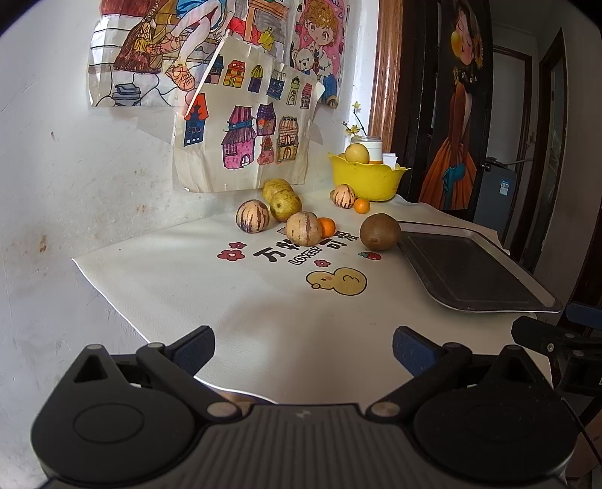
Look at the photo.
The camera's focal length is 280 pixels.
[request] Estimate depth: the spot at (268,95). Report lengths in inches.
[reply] 17.3 inches.
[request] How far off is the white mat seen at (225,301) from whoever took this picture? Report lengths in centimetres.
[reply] 23.0 centimetres.
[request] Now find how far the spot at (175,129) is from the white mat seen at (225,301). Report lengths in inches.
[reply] 10.2 inches.
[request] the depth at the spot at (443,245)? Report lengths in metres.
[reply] 0.429 metres.
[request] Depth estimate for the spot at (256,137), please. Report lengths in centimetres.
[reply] 45.9 centimetres.
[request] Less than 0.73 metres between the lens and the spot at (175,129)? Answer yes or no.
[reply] Yes.
